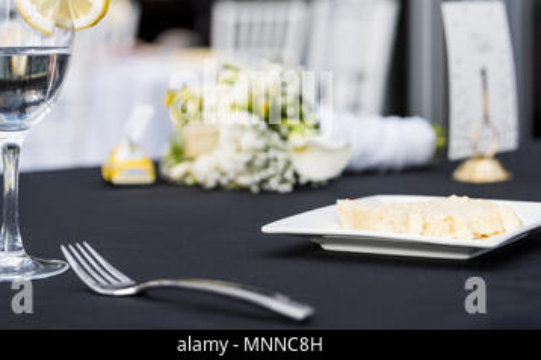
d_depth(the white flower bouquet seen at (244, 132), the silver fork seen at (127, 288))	40.3 centimeters
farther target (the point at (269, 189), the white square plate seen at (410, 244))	the point at (269, 189)
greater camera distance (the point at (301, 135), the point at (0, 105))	the point at (301, 135)
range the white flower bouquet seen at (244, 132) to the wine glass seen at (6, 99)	37.8 centimeters
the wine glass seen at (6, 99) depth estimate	100.8 centimeters
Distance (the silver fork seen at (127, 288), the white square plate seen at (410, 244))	19.5 centimeters
